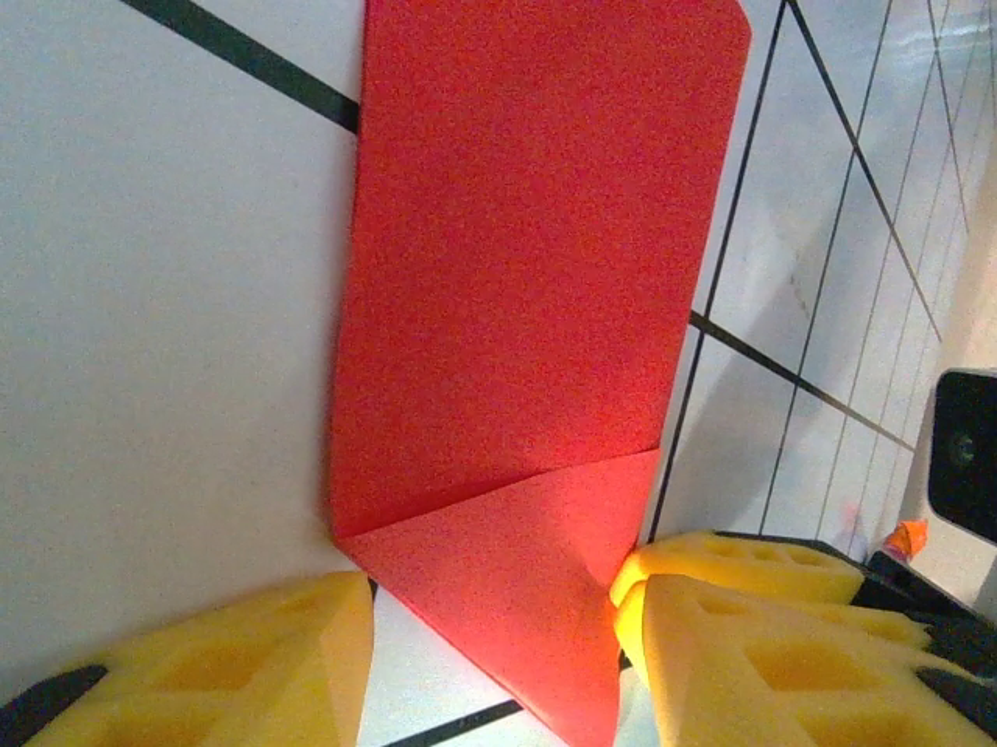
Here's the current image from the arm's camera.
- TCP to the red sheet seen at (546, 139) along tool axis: 48 millimeters
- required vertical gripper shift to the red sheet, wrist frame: 62 millimeters up
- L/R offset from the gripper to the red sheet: 7 millimeters to the right
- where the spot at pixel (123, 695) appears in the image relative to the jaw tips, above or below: below
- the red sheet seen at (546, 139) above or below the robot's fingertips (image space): above
